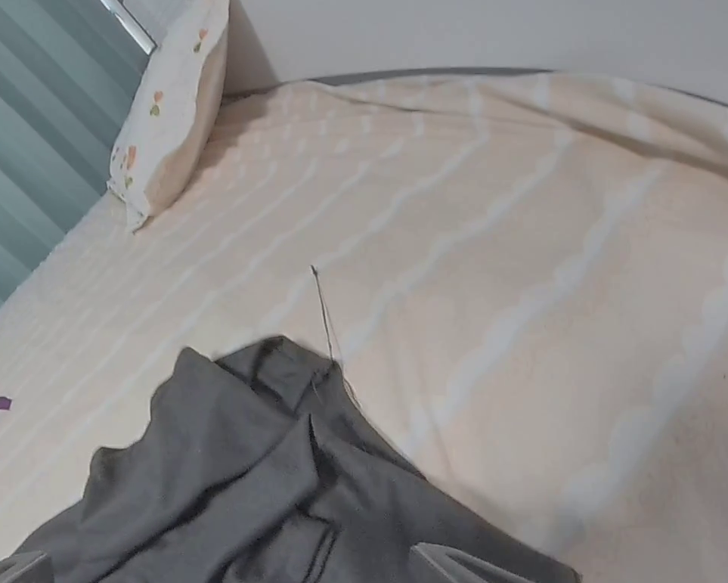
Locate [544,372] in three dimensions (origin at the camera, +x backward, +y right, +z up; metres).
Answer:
(-0.185, 0.086, -0.034)

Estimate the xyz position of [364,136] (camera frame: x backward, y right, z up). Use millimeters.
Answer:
(-444, 6, 172)

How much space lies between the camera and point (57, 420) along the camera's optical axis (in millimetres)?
315

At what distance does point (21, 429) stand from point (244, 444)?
392mm

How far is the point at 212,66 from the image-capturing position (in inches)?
22.48

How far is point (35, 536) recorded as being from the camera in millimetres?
192

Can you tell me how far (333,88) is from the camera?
1.766 ft

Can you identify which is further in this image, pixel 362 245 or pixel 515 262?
pixel 362 245

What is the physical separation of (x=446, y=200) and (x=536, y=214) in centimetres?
7.0

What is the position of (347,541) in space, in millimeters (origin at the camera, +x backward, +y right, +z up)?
(-148, -1, -104)

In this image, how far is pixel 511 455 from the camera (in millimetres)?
164

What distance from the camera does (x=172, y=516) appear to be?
0.573 ft

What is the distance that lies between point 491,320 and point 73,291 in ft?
2.21

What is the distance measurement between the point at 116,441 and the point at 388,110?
44.8 cm

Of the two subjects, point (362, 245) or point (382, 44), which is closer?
point (362, 245)

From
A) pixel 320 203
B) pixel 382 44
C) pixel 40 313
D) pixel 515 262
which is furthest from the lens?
pixel 40 313

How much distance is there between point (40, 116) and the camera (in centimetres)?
108.5

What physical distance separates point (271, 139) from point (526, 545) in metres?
0.57

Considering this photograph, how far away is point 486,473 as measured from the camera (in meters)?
0.16

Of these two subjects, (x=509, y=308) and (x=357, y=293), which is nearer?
(x=509, y=308)

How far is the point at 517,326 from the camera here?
0.21 meters

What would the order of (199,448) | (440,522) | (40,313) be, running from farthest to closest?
(40,313) → (199,448) → (440,522)

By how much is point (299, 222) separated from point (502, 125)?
20.2 centimetres
